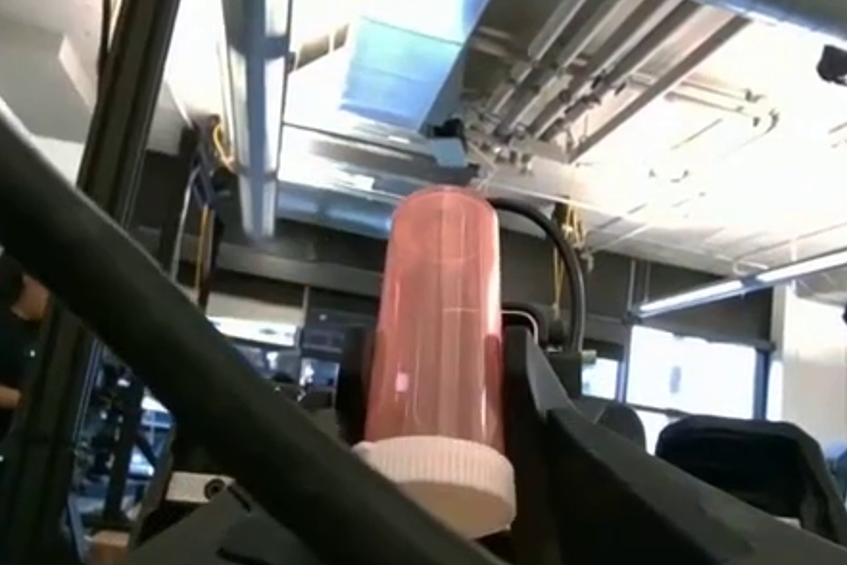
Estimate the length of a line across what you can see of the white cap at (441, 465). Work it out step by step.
Physical span ≈ 2.1 cm
Edge pixels: (403, 436), (513, 518)
Span in pixels = sqrt((513 - 403)^2 + (518 - 436)^2) = 137 px
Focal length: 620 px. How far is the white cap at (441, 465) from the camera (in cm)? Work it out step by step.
Depth = focal length * physical span / span in pixels = 620 * 2.1 / 137 = 9.5 cm
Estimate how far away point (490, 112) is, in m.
3.992
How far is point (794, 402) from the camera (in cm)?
461.8
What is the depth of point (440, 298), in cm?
11.0
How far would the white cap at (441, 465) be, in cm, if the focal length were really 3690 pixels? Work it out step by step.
Depth = focal length * physical span / span in pixels = 3690 * 2.1 / 137 = 56.6 cm
